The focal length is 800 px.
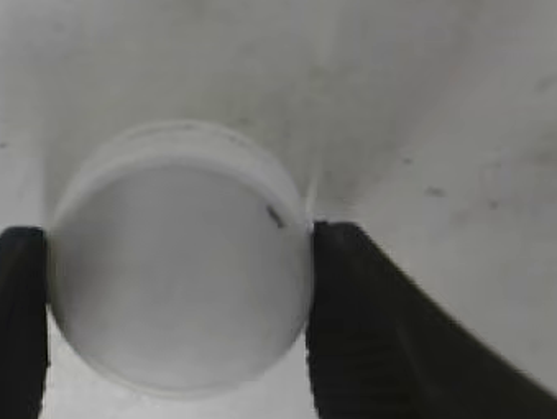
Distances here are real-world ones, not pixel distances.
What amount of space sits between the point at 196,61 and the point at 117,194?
1.03 inches

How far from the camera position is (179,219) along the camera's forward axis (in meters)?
0.109

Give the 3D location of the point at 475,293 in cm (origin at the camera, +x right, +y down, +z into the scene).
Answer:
(3.2, 1.3, 14.0)

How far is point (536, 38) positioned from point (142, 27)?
0.059m

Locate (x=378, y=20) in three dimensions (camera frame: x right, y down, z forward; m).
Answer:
(0.015, -0.028, 0.121)

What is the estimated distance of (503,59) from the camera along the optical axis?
0.125 meters

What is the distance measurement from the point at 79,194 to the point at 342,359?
41mm

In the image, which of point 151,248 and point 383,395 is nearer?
point 383,395

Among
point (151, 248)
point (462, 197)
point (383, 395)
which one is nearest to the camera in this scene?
point (383, 395)

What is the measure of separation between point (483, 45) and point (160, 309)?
0.204 feet

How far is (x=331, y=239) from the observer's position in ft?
0.370

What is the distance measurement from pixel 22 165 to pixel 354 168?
0.053 meters

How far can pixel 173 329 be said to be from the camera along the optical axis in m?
0.115

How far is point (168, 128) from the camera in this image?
12.4cm

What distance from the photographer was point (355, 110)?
0.415ft

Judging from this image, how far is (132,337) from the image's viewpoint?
11.5cm

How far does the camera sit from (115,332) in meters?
0.115

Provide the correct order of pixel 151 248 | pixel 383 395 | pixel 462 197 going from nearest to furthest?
pixel 383 395 < pixel 151 248 < pixel 462 197

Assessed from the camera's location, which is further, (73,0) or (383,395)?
(73,0)

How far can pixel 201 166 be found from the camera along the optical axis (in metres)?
0.108

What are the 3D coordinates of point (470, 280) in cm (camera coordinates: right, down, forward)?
(3.1, 1.1, 13.9)
